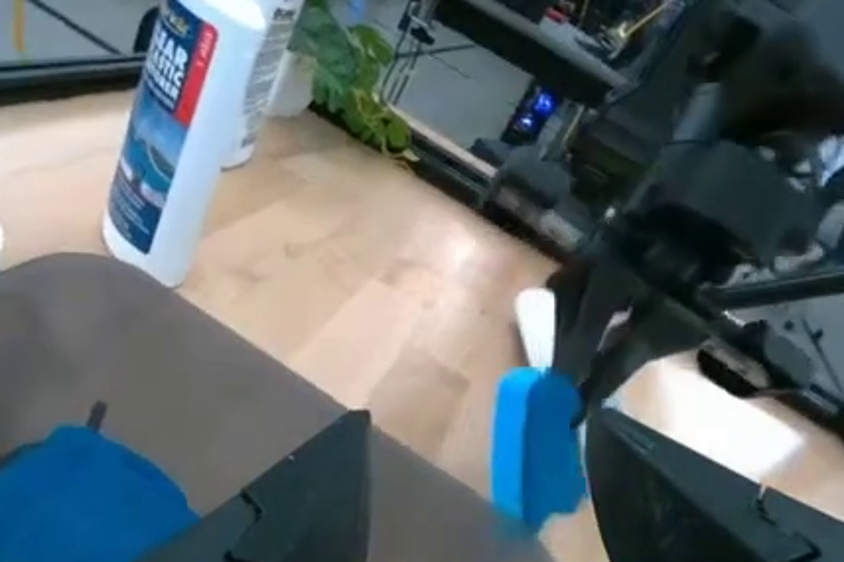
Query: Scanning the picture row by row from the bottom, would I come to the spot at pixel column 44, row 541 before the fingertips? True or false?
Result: True
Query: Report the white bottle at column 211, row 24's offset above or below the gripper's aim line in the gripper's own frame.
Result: Up: 0.081 meters
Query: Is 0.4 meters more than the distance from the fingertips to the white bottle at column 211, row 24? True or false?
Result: True
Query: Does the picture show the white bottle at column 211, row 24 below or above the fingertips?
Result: Above
